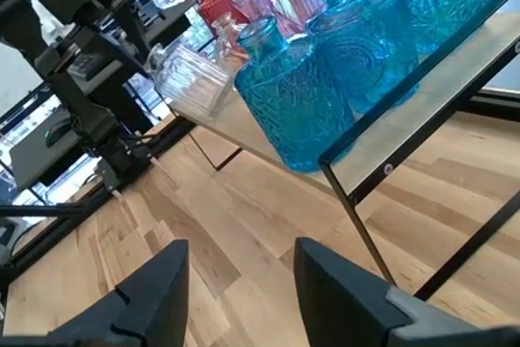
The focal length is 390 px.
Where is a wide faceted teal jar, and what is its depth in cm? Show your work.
Location: (292, 97)
Opposite edges: (254, 115), (327, 68)
Span in pixels = sqrt((327 - 254)^2 + (115 - 68)^2) = 87 px
Actual span: about 5.7 cm
Depth = focal length * actual span / span in pixels = 390 * 5.7 / 87 = 25.6 cm
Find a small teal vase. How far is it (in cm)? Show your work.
Location: (361, 31)
Opposite edges: (326, 58), (407, 8)
Span in pixels = sqrt((407 - 326)^2 + (58 - 8)^2) = 95 px
Actual span: about 6.3 cm
Depth = focal length * actual span / span in pixels = 390 * 6.3 / 95 = 25.9 cm
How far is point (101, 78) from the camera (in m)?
1.157
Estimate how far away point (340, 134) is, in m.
0.276
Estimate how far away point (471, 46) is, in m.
0.288
